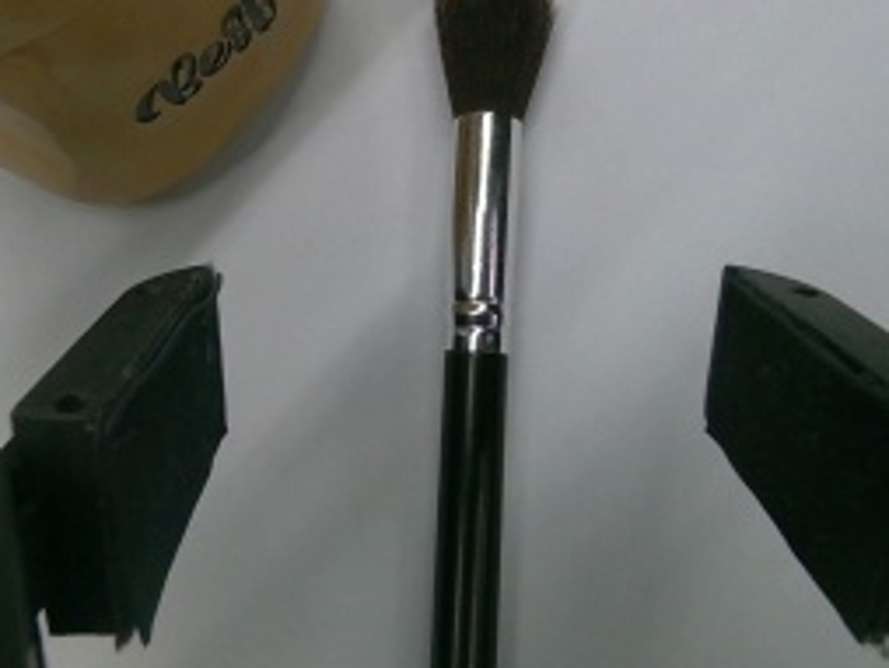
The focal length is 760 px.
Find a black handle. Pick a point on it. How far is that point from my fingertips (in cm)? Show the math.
Where the fingertips would meet: at (455, 322), depth ≈ 11.4 cm
Black handle: at (467, 540), depth ≈ 13.3 cm
Forward = object depth - fingertip depth = 13.3 - 11.4 = 1.9 cm
Right of the fingertips ≈ 0.4 cm
Down from the fingertips ≈ 4.0 cm
Total distance = sqrt(forward^2 + right^2 + down^2) = sqrt(1.9^2 + 0.4^2 + 4.0^2) = 4.4 cm
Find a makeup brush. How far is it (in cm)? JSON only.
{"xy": [495, 5], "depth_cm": 14.4}
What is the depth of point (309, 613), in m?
0.144
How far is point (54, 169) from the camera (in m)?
0.140
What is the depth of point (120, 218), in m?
0.164
